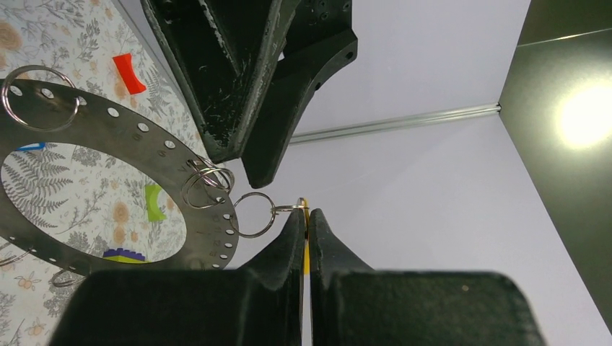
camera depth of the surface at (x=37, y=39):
45.2 cm
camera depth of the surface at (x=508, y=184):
89.3 cm
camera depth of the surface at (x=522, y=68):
136.8 cm
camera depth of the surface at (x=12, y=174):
39.2 cm
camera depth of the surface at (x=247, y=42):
13.7 cm
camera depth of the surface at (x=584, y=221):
114.6 cm
